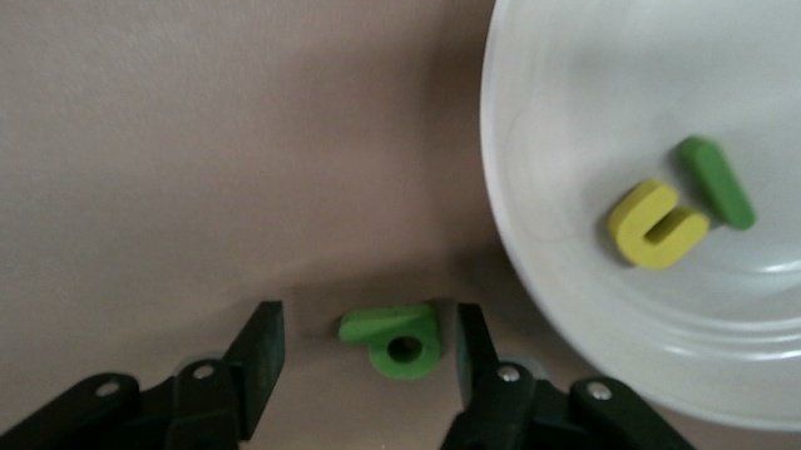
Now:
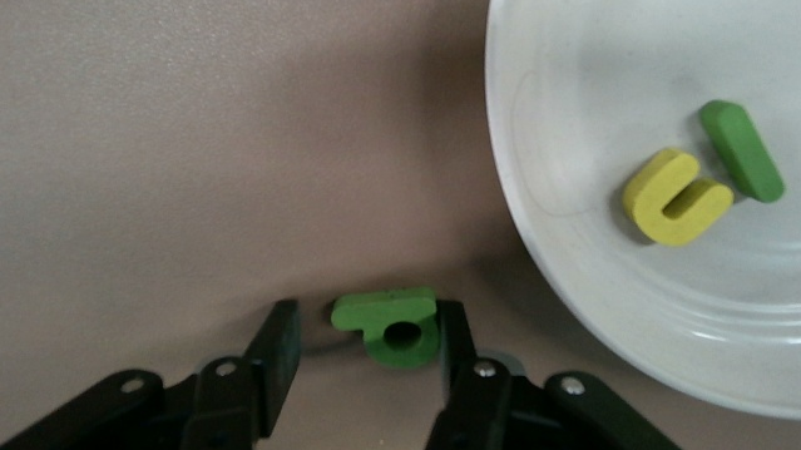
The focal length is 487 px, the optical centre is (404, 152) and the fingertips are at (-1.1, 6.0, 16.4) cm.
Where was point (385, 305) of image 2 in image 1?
[389, 321]
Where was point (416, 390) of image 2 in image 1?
[417, 400]
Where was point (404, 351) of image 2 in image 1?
[406, 364]
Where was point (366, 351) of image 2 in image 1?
[370, 362]
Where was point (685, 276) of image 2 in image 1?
[665, 296]
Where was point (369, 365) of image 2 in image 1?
[371, 374]
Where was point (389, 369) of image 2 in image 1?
[391, 379]
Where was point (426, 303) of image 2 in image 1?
[427, 320]
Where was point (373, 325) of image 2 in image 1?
[378, 338]
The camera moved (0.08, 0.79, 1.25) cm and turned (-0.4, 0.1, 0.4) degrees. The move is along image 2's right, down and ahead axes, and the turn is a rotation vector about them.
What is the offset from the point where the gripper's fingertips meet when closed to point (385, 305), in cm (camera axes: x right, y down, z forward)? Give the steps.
Same point in image 1: (389, 321)
Lens distortion: small
With the camera's turn undone = (389, 321) rotated by (0.4, -0.1, -0.4) degrees = (389, 317)
Disparity in y = 317 - 305 = 12 px
Pixels from centre = 317 - 152 = 165 px
Depth = (focal length * move down - pixels from centre * move ahead) / disparity = (487 * 0.79 - 165 * 1.25) / 12 = (384.73 - 206.25) / 12 = 178.48 / 12 = 14.9 cm
Right of the camera = (x - centre x) * depth / focal length = (385 - 404) * 14.9 / 487 = -0.6 cm
Down from the camera = (y - centre y) * depth / focal length = (305 - 152) * 14.9 / 487 = 4.7 cm
Offset = (right, down, depth) - fingertips = (-0.6, 4.7, 14.9) - (-1.1, 6.0, 16.4) = (0.5, -1.3, -1.5) cm
Is that point where the fingertips would close? maybe
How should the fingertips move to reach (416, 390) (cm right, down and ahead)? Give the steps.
Same point in image 1: (417, 400)
Lens distortion: small
With the camera's turn undone = (417, 400) rotated by (0.4, -0.1, -0.4) degrees = (418, 396)
Disparity in y = 396 - 390 = 6 px, too small to triangulate
Estimated depth ≈ 16.1 cm
Right of the camera = (x - centre x) * depth / focal length = (416 - 404) * 16.1 / 487 = 0.4 cm
Down from the camera = (y - centre y) * depth / focal length = (390 - 152) * 16.1 / 487 = 7.9 cm
Offset = (right, down, depth) - fingertips = (0.4, 7.9, 16.1) - (-1.1, 6.0, 16.4) = (1.5, 1.9, -0.3) cm
Is that point where the fingertips would close? no
